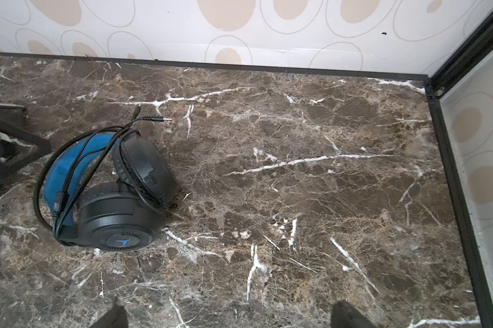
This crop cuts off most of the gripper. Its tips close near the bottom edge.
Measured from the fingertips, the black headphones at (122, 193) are 8.6 inches away.
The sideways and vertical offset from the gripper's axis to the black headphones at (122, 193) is 5.1 inches to the left and 1.4 inches down.
